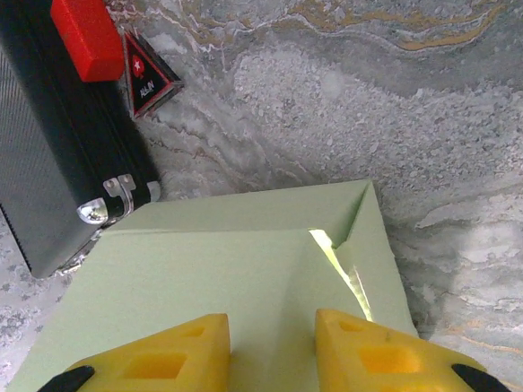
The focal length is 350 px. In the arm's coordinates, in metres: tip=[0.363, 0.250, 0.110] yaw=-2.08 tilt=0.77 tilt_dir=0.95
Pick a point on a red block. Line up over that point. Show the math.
Red block: pixel (81, 16)
Going straight down, the gripper lands at: (299, 307)
Gap right in the picture ≈ -0.237 m
Gap up in the picture ≈ 0.102 m
Picture right, in the arm's axes = (cos(yaw), sin(yaw)) = (cos(-2.08), sin(-2.08)) = (-0.487, -0.873)
Picture up, in the arm's axes = (-sin(yaw), cos(yaw)) = (0.873, -0.487)
Move = gap right × picture right + gap up × picture up = -0.237 × (-0.487, -0.873) + 0.102 × (0.873, -0.487) = (0.204, 0.157) m
New position = tip + move = (0.363, 0.250) + (0.204, 0.157) = (0.567, 0.407) m
Distance to move = √(0.204² + 0.157²) = 0.257 m
Lined up already (within 0.02 m)? 0.257 ≥ 0.02, so no
